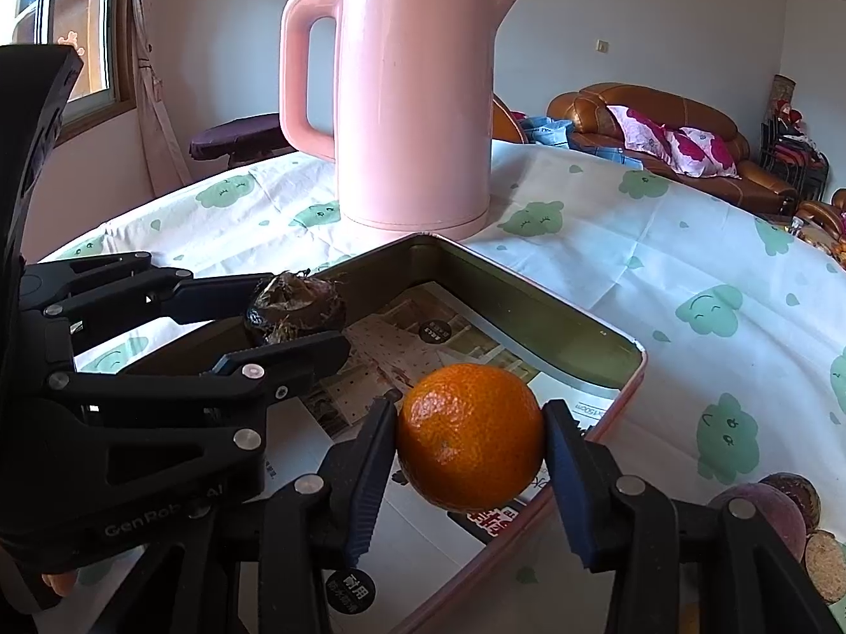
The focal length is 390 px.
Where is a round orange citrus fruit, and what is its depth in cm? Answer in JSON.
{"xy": [472, 436], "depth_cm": 10.3}
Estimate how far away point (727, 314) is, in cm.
24.9
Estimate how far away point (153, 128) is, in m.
1.394
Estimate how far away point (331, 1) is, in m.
0.226
